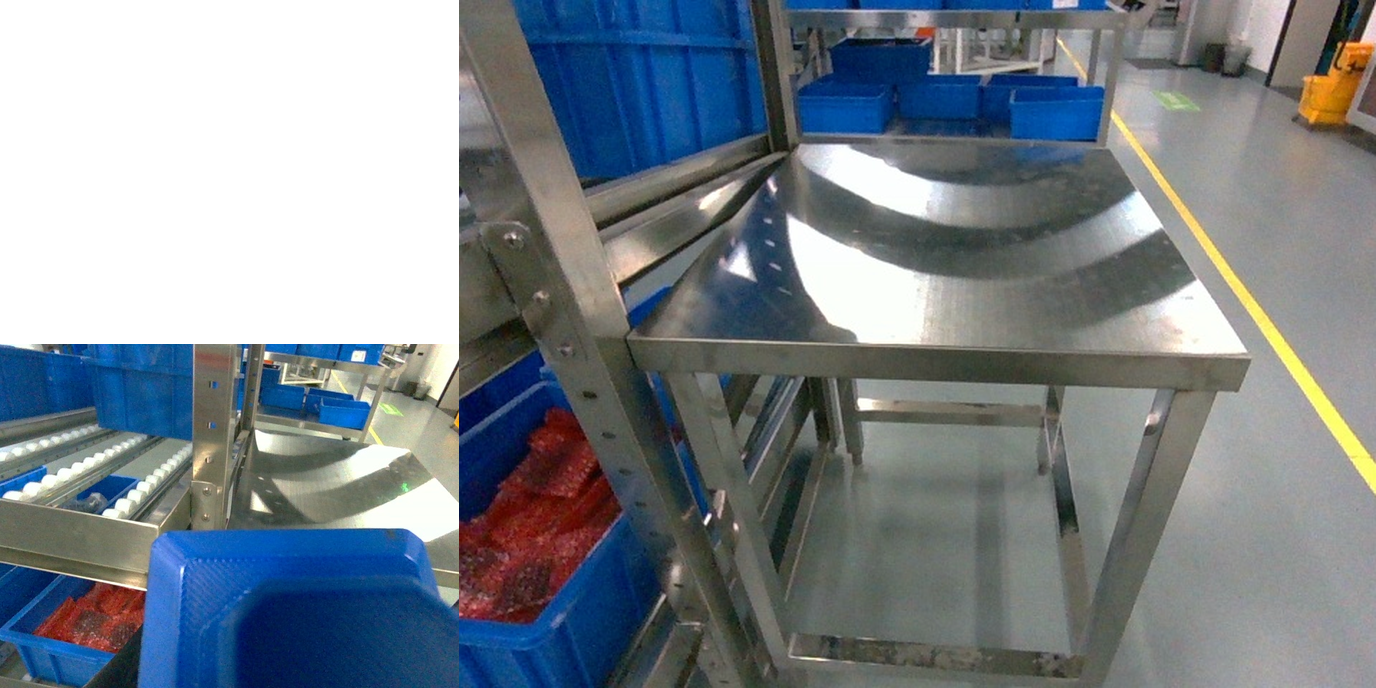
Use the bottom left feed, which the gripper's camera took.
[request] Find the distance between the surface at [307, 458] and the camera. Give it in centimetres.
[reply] about 86.3 centimetres
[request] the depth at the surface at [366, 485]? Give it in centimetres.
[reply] about 75.5 centimetres
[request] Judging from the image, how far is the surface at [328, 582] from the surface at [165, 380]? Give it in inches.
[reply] about 29.9 inches
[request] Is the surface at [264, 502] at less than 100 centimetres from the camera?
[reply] yes
